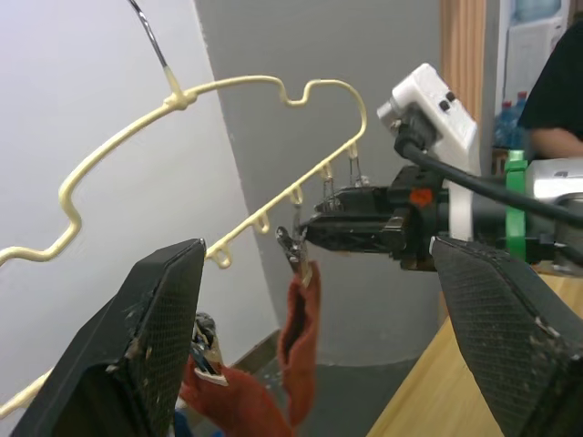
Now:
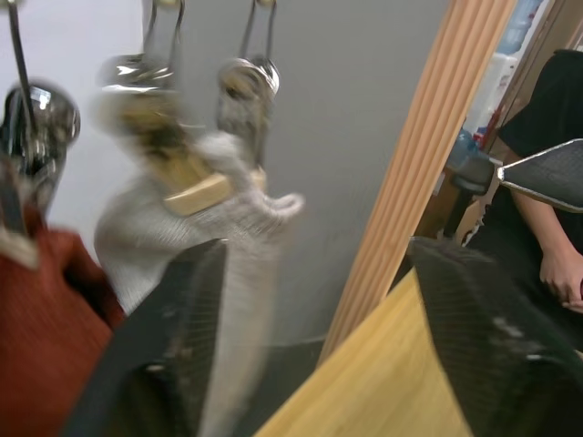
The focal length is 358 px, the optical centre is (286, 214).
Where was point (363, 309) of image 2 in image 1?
hidden
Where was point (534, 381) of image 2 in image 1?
on the gripper
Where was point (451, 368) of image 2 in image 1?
on the gripper
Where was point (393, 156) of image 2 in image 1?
hidden
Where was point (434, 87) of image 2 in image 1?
hidden
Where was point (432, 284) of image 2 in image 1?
on the gripper
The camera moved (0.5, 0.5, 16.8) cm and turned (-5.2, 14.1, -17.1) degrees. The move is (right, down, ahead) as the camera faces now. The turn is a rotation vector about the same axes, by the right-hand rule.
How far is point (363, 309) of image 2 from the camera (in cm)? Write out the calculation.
Match in image 1: hidden, so can't triangulate
Depth: about 38.3 cm
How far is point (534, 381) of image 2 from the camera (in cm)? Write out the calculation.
Match in image 1: it moves with the camera, so can't triangulate
Depth: about 5.7 cm
